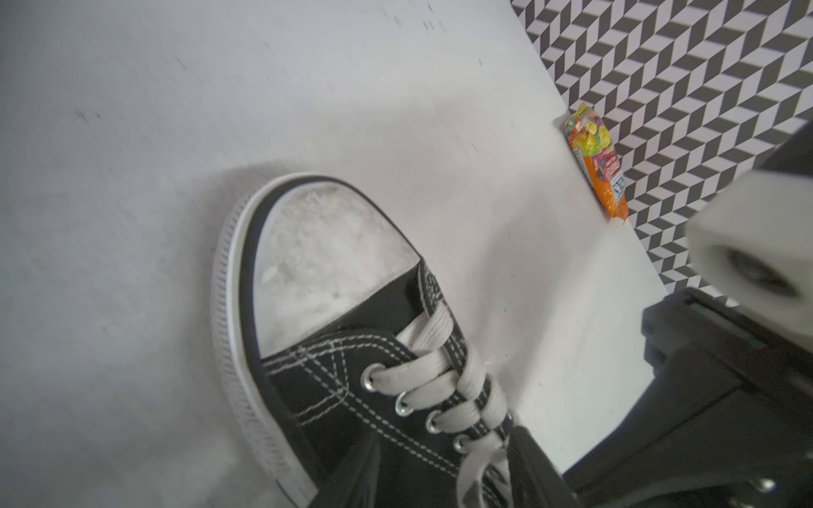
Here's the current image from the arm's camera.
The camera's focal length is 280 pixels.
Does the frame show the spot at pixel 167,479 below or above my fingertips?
below

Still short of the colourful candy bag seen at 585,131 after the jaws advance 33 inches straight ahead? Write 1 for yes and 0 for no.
0

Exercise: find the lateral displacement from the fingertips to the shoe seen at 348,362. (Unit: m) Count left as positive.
0.026

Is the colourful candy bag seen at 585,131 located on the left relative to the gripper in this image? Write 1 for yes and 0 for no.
0

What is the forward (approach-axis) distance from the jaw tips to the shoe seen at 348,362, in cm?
1.1

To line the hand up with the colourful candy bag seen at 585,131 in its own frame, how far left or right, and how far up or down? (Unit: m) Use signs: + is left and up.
-0.219, 0.069

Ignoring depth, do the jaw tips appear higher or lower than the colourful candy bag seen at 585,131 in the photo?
lower

